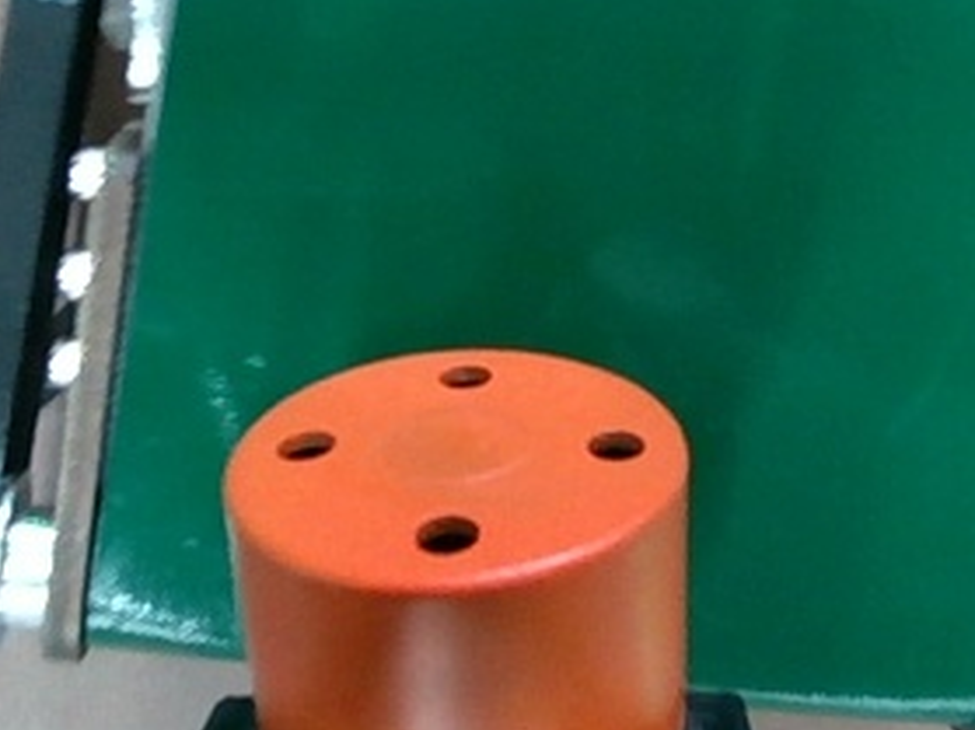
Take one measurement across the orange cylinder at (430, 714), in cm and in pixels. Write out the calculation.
Physical size ≈ 4.2 cm
Edges: (261, 716), (684, 713)
Apparent size = √((684 − 261)² + (716 − 713)²) = 423 px
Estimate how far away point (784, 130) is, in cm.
19.6
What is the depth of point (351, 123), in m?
0.187
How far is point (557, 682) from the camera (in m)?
0.123
